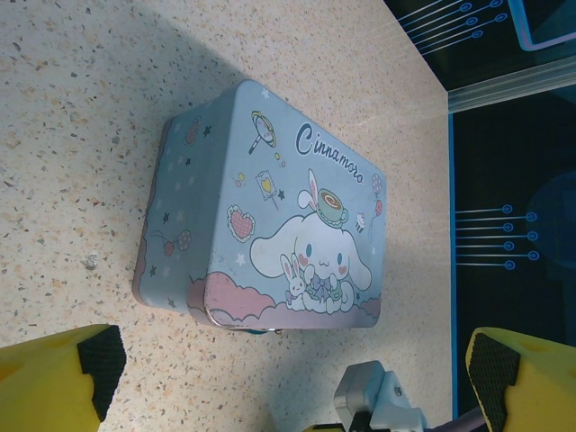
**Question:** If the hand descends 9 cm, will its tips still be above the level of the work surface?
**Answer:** yep

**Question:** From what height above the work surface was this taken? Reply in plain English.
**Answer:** The camera is at 20.6 cm.

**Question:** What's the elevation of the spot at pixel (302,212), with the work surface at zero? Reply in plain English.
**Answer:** It's 7.5 cm up.

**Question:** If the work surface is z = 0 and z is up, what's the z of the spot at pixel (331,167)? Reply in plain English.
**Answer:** Its height is 7.6 cm.

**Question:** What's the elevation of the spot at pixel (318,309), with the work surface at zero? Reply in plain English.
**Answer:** Its height is 7.5 cm.

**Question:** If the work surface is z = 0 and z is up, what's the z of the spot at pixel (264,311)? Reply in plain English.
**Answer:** Its height is 7.5 cm.

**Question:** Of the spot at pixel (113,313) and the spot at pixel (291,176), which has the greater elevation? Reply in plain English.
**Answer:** It's the spot at pixel (291,176).

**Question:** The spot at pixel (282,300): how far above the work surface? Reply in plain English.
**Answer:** It's 7.5 cm up.

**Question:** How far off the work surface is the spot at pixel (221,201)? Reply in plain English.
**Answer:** Its height is 7.4 cm.

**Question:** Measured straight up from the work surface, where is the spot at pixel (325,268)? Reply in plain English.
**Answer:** Its height is 7.5 cm.

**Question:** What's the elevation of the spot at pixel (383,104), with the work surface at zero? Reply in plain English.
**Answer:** Its height is 0.0 cm.

